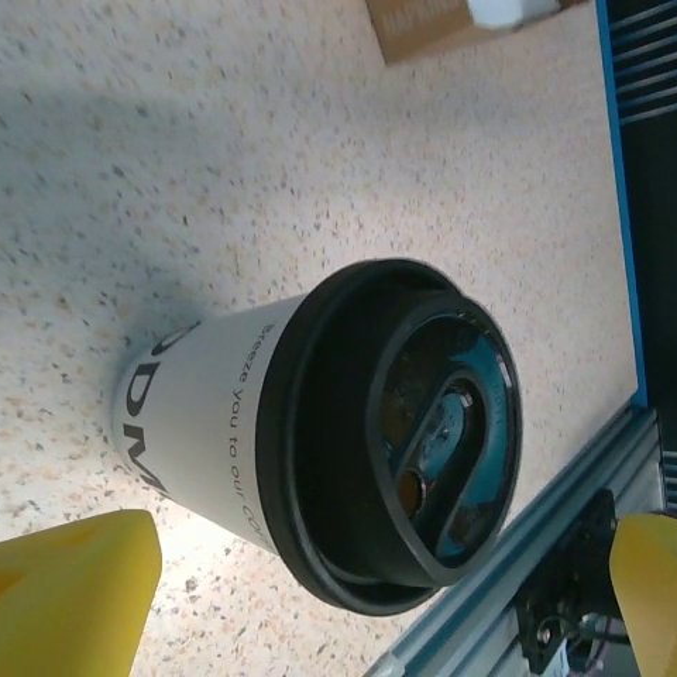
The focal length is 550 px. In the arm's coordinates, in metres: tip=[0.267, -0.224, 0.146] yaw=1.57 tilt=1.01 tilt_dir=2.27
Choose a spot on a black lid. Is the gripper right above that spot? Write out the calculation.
Black lid: pixel (391, 409)
Where the gripper would land: (280, 516)
Error right in the image ≈ 0.022 m
Error up in the image ≈ 0.021 m
Image right, in the arm's axes = (cos(yaw), sin(yaw)) = (cos(1.57), sin(1.57)) = (0.001, 1.000)
Image up, in the arm's axes = (-sin(yaw), cos(yaw)) = (-1.000, 0.001)
Move = error right · image right + error up · image up = 0.022 · (0.001, 1.000) + 0.021 · (-1.000, 0.001) = (-0.021, 0.022) m
Target = tip + move = (0.267, -0.224) + (-0.021, 0.022) = (0.246, -0.202) m
Length of the move = √((-0.021)² + 0.022²) = 0.030 m
Lined up (within 0.02 m)? 0.030 ≥ 0.02, so no
